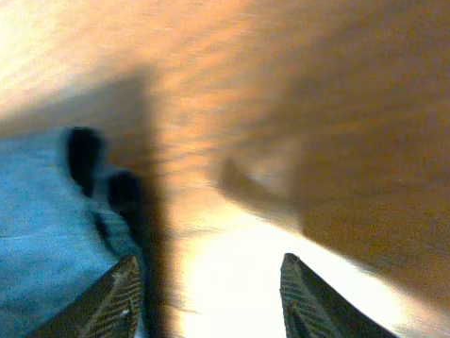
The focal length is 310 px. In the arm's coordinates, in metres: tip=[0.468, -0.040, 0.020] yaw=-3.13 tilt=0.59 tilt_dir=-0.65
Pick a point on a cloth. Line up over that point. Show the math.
Cloth: at (23, 211)
Where the gripper would land: (242, 250)
Error right in the image ≈ -0.135 m
Error up in the image ≈ 0.001 m
Image right, in the arm's axes = (cos(yaw), sin(yaw)) = (cos(-3.13), sin(-3.13)) = (-1.000, -0.012)
Image up, in the arm's axes = (-sin(yaw), cos(yaw)) = (0.012, -1.000)
Move = error right · image right + error up · image up = -0.135 · (-1.000, -0.012) + 0.001 · (0.012, -1.000) = (0.135, 0.001) m
New position = tip + move = (0.468, -0.040) + (0.135, 0.001) = (0.603, -0.039) m
Length of the move = √(0.135² + 0.001²) = 0.135 m
Lined up before the move (within 0.02 m)? 0.135 ≥ 0.02, so no
